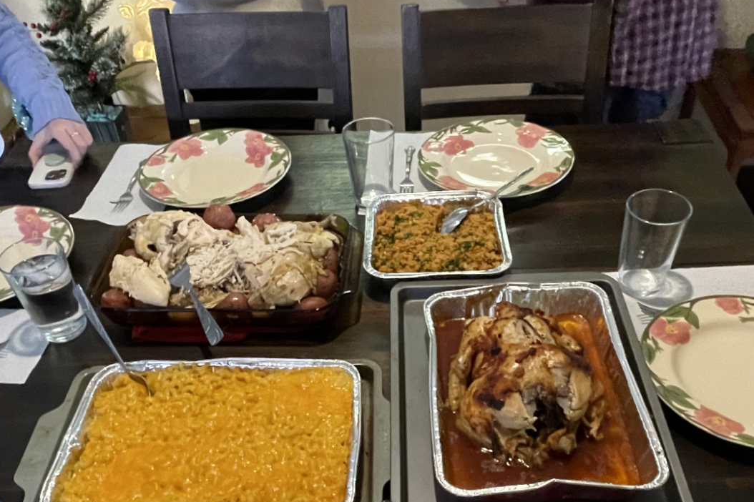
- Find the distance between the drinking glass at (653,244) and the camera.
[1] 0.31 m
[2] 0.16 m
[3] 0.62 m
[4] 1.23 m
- [4] 1.23 m
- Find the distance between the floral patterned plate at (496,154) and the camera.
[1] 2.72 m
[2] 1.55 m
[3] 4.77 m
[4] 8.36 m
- [2] 1.55 m
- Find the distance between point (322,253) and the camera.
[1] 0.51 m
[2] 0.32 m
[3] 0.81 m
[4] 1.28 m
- [4] 1.28 m
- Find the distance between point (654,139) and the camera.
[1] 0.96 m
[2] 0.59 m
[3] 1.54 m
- [3] 1.54 m
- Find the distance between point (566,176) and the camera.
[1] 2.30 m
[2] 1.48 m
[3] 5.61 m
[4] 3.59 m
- [2] 1.48 m
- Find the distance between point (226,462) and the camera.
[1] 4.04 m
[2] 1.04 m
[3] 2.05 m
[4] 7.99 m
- [2] 1.04 m
